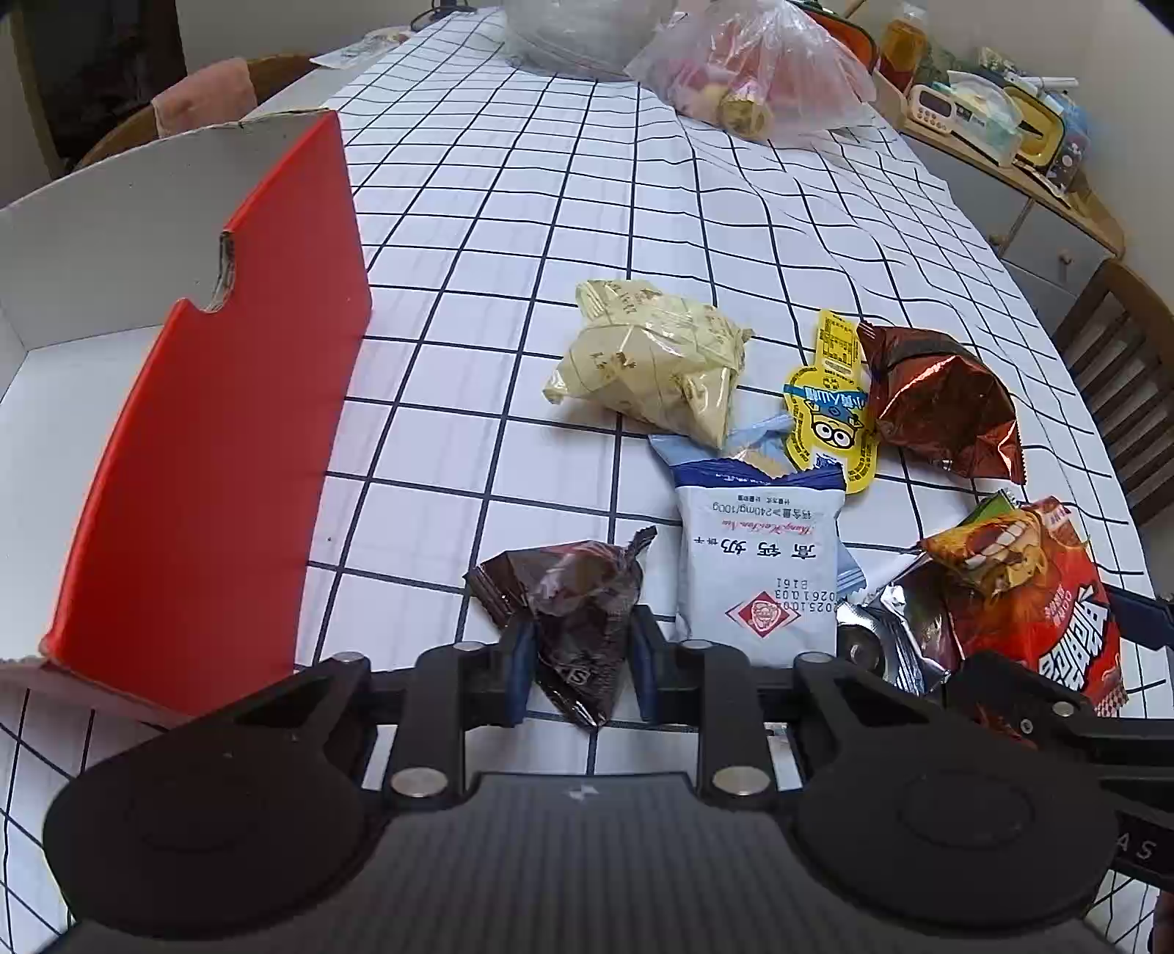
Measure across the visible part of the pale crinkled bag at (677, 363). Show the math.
True size ≈ 6.1 cm
Opposite edges: (577, 336), (736, 380)
Size in the image = √((736 − 577)² + (380 − 336)²) = 165 px
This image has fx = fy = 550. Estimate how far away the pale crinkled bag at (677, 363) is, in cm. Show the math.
Distance = focal length × true size ÷ size in the image = 550 × 6.1 ÷ 165 = 20.3 cm
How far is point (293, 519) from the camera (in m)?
0.167
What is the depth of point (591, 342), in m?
0.197
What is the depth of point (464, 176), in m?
0.328
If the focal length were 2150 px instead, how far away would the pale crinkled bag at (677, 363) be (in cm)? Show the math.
Distance = focal length × true size ÷ size in the image = 2150 × 6.1 ÷ 165 = 79.5 cm
